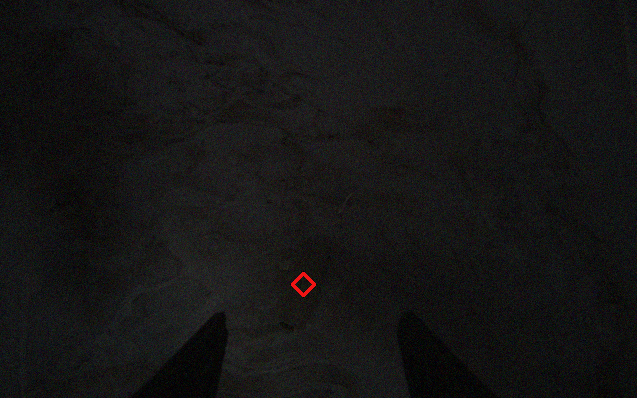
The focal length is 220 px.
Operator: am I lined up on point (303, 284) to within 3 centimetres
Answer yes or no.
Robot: No.
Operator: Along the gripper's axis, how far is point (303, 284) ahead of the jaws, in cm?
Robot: 6.0
